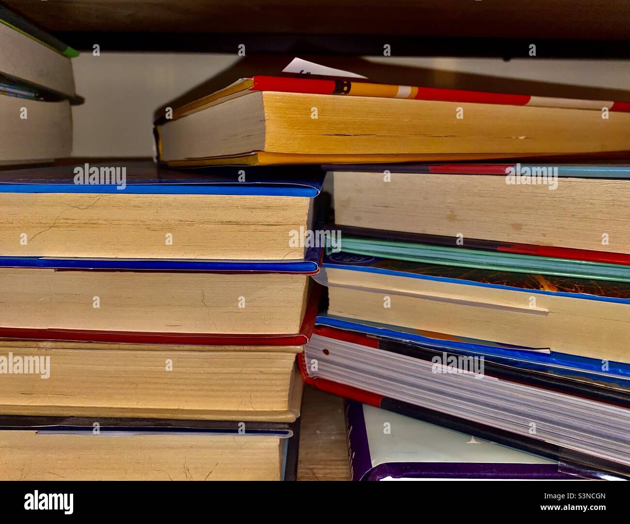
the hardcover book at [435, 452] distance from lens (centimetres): 33.5
